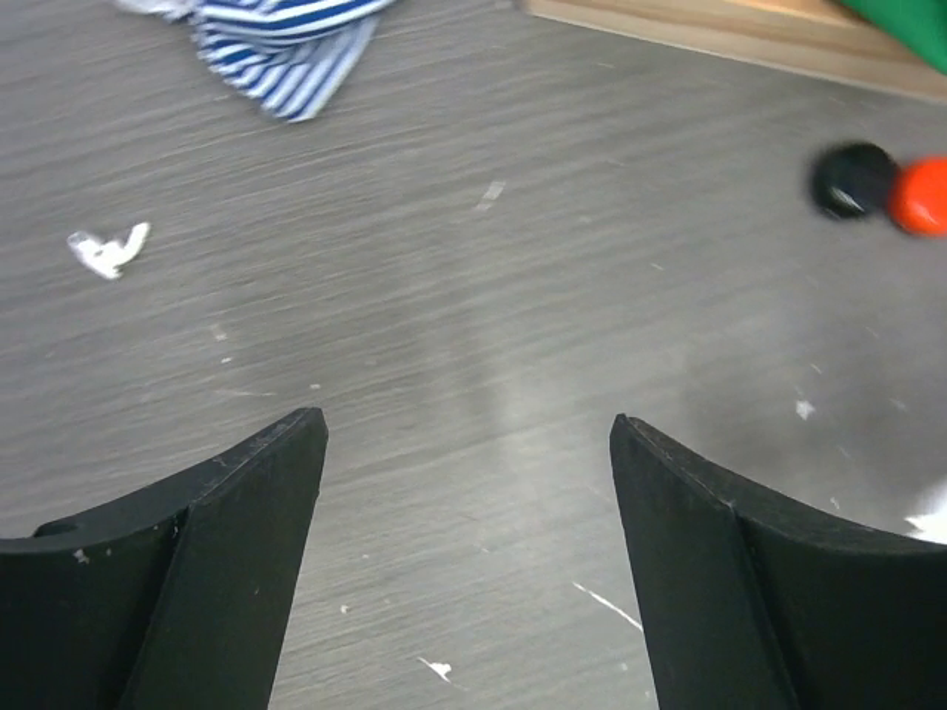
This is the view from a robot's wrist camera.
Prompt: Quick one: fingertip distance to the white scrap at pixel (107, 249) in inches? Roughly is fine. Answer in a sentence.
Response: The straight-line distance between the gripper tips and the white scrap at pixel (107, 249) is 12 inches.

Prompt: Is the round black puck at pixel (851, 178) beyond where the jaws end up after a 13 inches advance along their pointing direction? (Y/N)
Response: N

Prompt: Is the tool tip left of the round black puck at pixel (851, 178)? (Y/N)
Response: Y

